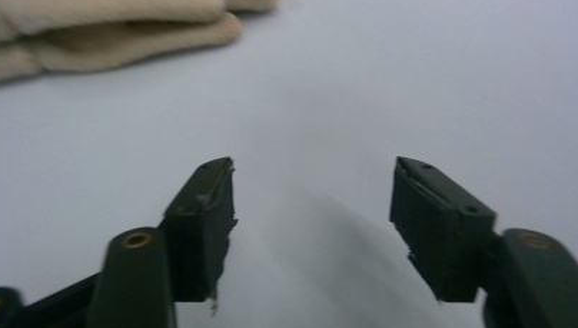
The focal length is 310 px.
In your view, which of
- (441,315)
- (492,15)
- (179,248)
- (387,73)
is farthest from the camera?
(492,15)

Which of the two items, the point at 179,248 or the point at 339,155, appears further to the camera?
the point at 339,155

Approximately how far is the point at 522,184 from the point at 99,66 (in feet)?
0.720

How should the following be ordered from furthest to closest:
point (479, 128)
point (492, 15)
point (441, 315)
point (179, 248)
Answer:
point (492, 15) > point (479, 128) > point (441, 315) > point (179, 248)

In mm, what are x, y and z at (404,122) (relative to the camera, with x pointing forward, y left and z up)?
(155, -57, 21)

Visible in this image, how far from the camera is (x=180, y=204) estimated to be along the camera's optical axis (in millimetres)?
72

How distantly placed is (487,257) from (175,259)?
6.9 centimetres

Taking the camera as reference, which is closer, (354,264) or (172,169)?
(354,264)

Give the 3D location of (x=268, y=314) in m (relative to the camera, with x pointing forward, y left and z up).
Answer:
(0.112, 0.007, -0.054)

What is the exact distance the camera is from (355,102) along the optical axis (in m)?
0.162

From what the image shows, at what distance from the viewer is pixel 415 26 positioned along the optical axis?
0.196m

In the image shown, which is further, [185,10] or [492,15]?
[492,15]

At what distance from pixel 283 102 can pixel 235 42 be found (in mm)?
57

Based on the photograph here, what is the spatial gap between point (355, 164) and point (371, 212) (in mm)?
24

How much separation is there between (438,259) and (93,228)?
0.128 m

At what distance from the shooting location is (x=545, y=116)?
156 mm

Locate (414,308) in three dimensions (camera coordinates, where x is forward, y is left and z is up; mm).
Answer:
(112, -45, -52)

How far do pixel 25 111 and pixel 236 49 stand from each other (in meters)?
0.117

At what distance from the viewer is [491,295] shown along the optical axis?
2.60 inches

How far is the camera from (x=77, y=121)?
0.512 feet

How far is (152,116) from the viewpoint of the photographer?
157 millimetres

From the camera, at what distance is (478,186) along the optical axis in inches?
5.37

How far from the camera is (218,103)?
0.161 meters
